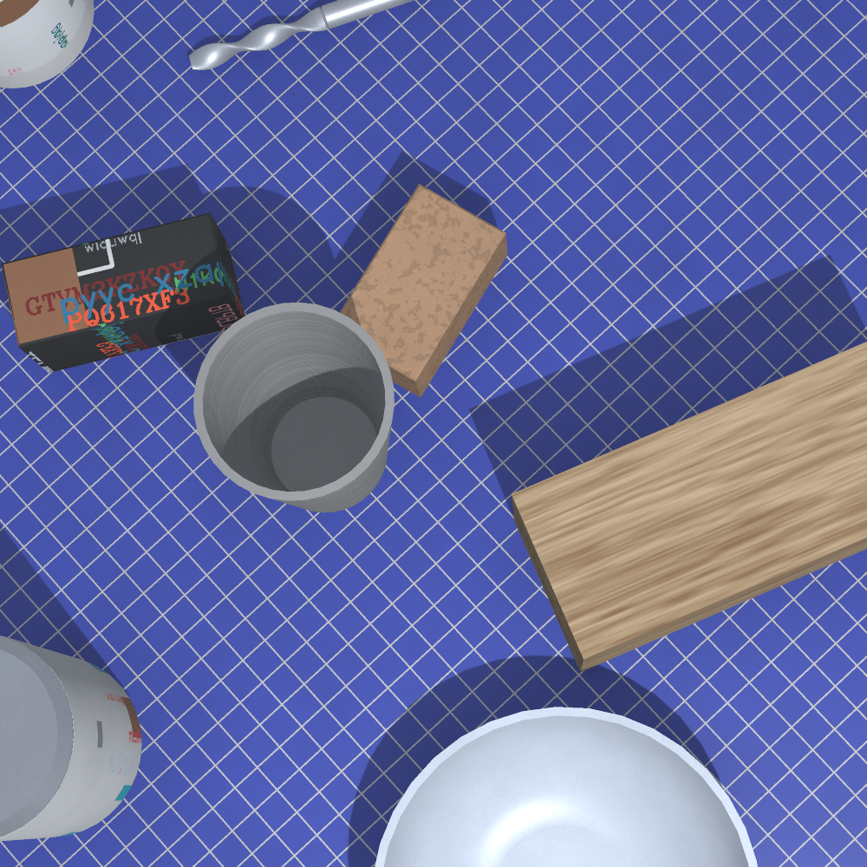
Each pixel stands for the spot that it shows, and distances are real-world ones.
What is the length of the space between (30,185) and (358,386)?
0.163 metres

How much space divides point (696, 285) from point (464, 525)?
127 mm

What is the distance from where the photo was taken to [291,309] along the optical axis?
697 mm

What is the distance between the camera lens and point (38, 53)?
79.8cm

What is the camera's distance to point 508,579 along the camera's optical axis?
30.71 inches

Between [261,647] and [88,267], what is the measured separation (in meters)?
0.154

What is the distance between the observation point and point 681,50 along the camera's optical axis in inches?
31.96

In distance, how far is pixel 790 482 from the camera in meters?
0.708

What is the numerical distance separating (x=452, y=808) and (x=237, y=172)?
25.7 cm

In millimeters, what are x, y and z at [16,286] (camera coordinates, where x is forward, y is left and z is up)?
(760, 151, 53)

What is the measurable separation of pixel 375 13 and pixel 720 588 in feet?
0.896

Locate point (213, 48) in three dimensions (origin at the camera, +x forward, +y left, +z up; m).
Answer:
(0.814, 0.085, 0.149)

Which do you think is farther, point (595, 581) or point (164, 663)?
point (164, 663)

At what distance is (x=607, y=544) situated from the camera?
70.8 centimetres

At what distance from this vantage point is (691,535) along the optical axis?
0.707 meters

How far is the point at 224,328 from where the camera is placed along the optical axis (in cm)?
79.9

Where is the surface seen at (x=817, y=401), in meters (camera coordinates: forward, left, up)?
(0.712, -0.130, 0.011)

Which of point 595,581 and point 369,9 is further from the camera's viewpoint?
point 369,9

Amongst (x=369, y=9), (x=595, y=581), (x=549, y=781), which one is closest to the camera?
(x=595, y=581)

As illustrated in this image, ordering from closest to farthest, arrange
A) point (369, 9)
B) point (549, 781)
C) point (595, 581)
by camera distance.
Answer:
point (595, 581) → point (549, 781) → point (369, 9)

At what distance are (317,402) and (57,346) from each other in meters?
0.099

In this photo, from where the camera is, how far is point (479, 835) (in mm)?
759

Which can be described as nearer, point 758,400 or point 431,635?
point 758,400
